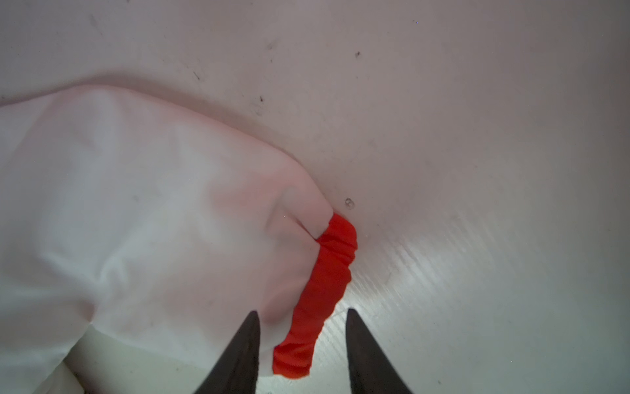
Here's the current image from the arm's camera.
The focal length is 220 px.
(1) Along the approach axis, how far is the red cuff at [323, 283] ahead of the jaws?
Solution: ~2.2 cm
